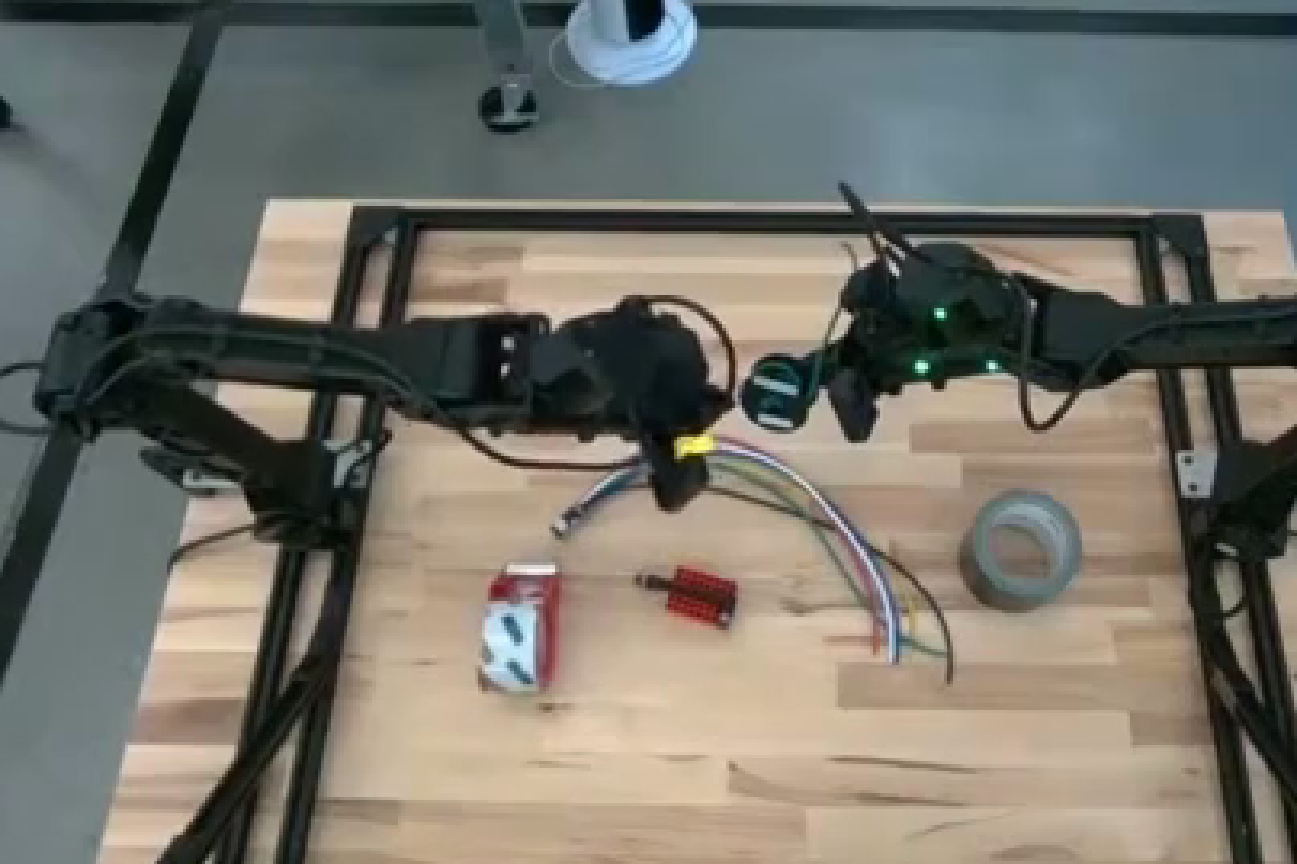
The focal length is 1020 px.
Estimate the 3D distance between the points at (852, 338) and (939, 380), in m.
0.09
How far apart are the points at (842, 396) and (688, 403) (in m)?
0.12
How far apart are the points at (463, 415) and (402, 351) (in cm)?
6.1
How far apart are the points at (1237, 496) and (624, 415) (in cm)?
54.3
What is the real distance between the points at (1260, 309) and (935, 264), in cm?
23.3
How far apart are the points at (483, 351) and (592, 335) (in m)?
0.09
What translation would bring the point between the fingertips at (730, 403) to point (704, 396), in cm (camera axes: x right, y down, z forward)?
-2.1, -0.6, -1.9
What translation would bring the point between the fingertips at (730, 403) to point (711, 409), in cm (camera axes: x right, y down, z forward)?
-1.5, 0.5, -3.7
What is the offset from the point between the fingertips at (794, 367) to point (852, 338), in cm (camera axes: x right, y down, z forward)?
5.1, -2.5, -3.3
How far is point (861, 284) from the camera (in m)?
0.85
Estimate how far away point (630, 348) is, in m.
0.72
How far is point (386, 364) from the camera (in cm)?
70.3
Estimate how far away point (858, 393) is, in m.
0.83
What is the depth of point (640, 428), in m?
0.82
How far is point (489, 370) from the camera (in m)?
0.72
